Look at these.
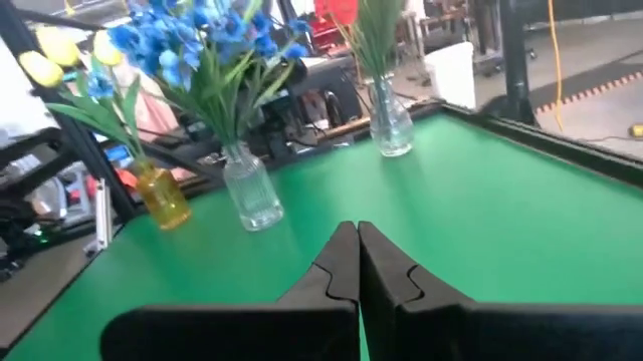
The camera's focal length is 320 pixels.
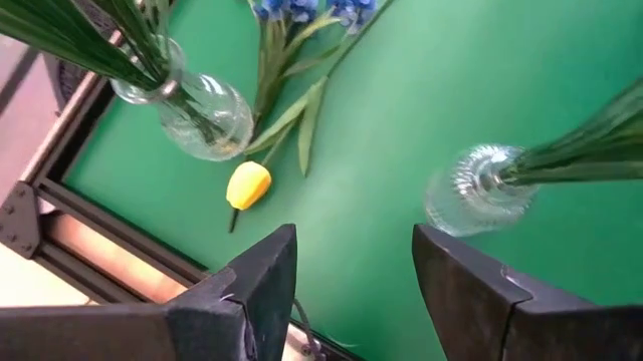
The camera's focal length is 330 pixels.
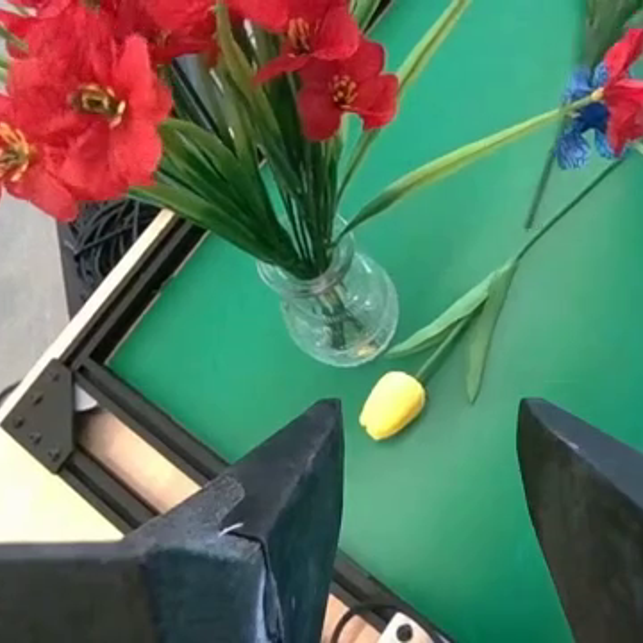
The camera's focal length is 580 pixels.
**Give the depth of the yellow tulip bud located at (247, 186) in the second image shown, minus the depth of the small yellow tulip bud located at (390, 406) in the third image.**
-2.5 inches

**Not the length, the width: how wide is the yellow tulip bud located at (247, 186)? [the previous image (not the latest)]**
1.7 inches

